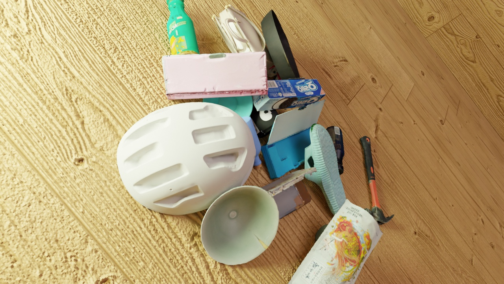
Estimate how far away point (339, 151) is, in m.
1.081
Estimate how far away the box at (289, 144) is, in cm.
98.3
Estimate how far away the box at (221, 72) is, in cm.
81.0
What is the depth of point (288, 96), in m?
0.910
